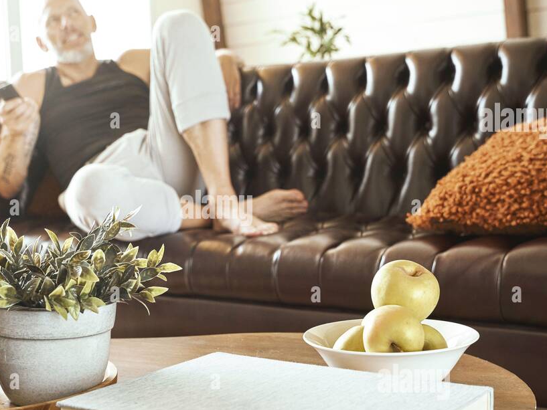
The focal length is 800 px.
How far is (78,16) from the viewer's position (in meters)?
2.73

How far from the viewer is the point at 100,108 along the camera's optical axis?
105 inches

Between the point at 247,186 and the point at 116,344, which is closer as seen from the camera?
the point at 116,344

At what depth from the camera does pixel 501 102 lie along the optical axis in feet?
7.56

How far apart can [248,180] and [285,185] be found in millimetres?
150

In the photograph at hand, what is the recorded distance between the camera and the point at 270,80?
2.74m

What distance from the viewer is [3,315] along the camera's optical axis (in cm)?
87

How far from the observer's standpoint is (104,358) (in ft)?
3.04

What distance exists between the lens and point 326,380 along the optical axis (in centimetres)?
84

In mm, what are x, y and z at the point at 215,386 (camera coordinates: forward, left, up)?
(826, 60, -189)

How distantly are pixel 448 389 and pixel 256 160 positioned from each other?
1.96 meters

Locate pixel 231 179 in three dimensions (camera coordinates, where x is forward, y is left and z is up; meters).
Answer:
(2.74, 0.14, 0.09)

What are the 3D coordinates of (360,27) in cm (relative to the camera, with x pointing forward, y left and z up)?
(504, -53, 109)

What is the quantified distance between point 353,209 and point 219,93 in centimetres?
55

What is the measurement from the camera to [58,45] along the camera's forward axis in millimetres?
2707

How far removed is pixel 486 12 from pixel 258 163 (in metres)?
2.42

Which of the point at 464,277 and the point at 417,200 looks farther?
the point at 417,200

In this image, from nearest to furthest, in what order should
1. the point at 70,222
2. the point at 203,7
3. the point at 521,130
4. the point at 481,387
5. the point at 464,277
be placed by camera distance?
the point at 481,387, the point at 464,277, the point at 521,130, the point at 70,222, the point at 203,7

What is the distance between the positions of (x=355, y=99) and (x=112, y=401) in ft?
6.22

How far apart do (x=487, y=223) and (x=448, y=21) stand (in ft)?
10.1

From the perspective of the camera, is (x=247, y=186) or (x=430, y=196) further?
(x=247, y=186)

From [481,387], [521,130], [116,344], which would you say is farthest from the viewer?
[521,130]

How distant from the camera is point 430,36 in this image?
15.8 ft
